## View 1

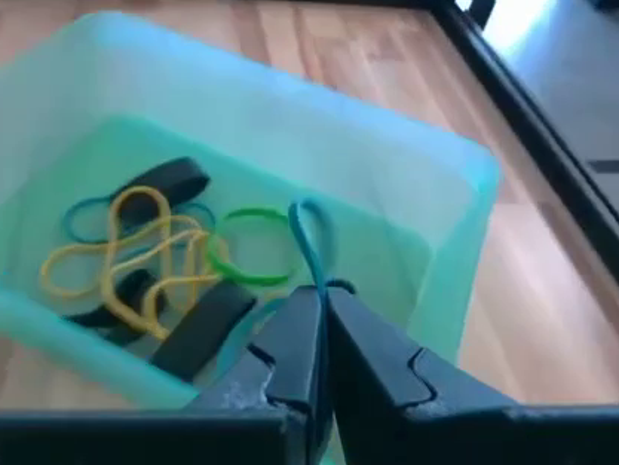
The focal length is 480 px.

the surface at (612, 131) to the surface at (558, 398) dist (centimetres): 217
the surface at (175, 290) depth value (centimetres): 24
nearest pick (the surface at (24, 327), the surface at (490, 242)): surface at (24, 327)
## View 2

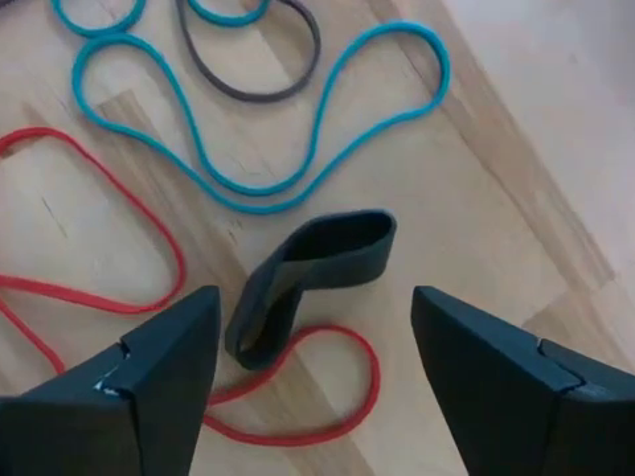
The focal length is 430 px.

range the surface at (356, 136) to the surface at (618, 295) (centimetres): 10
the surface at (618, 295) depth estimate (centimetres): 14
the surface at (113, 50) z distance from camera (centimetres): 13
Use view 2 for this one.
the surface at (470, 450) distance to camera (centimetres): 9
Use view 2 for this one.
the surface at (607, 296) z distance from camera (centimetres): 14
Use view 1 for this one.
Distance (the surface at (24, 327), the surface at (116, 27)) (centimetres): 19
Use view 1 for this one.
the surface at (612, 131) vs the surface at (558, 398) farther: surface at (612, 131)
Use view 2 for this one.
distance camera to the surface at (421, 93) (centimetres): 14
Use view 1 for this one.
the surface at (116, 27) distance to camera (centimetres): 29
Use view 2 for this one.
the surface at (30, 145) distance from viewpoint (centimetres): 12
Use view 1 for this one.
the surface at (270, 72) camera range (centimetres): 28
